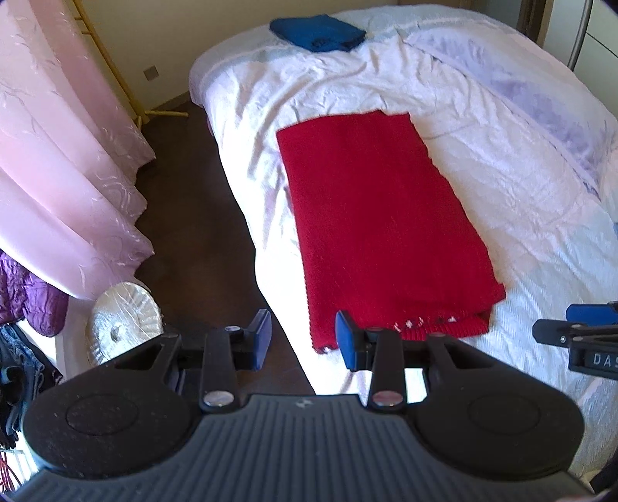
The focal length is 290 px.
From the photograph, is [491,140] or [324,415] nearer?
[324,415]

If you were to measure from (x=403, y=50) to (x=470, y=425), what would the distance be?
1007mm

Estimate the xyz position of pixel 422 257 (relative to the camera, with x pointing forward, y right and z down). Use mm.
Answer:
(377, 162, 11)

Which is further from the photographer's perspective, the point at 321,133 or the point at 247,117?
the point at 247,117

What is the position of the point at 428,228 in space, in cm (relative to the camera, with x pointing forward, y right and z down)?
(39.3, 18.0, -3.0)

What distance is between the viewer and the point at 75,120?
0.680m

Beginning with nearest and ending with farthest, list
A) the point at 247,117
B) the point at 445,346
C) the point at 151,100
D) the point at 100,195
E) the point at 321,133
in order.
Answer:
the point at 445,346 → the point at 321,133 → the point at 247,117 → the point at 100,195 → the point at 151,100

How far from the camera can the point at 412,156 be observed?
18.23 inches

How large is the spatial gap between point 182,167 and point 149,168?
0.237 m

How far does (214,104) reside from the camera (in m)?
0.683

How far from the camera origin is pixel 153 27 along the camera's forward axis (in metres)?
1.154

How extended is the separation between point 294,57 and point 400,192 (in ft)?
1.948

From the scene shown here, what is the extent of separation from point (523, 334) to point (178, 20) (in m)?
2.074

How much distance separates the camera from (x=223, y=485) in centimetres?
3.6

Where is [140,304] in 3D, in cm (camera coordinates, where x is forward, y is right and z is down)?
(61.5, -40.1, 13.3)

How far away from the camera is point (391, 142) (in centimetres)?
48.0

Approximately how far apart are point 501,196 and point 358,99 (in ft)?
1.255

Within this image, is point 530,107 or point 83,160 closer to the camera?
point 530,107

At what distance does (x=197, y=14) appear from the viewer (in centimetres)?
124.1

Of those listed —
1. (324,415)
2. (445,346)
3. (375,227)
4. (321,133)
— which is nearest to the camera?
(324,415)

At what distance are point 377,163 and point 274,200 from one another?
0.187 m

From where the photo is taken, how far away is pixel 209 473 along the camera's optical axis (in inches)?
1.50

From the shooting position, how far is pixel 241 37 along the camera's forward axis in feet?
2.793
